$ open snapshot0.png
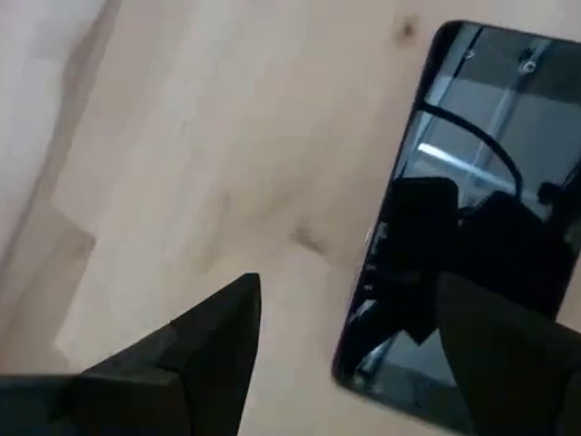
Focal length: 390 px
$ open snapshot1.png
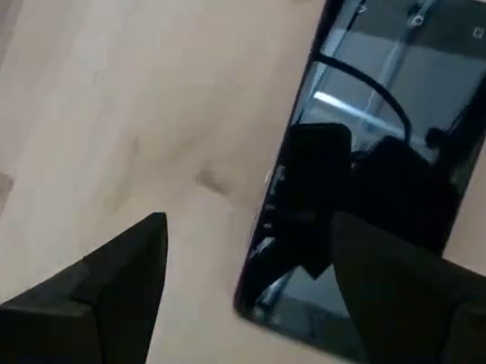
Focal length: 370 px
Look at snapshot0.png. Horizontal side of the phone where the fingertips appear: left
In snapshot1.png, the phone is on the right.
